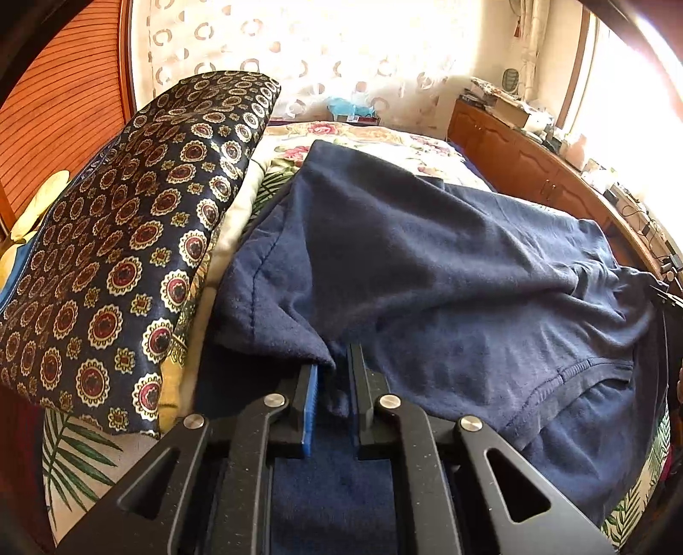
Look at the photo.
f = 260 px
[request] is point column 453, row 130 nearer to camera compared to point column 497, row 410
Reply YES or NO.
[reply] NO
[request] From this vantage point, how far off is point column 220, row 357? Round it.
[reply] I'd say 12 cm.
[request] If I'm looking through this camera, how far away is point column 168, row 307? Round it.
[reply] I'd estimate 9 cm.
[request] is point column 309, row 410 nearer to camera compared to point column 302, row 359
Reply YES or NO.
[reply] YES
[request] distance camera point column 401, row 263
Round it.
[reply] About 15 cm from the camera.
